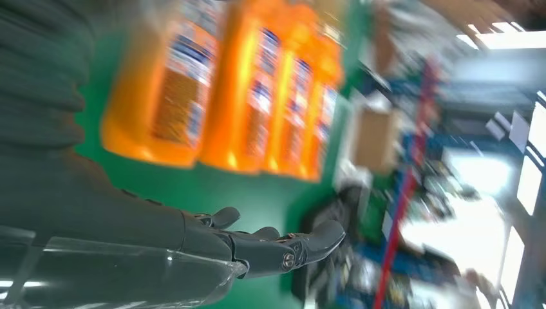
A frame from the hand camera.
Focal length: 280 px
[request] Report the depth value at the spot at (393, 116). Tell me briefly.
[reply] It's 89.6cm away.
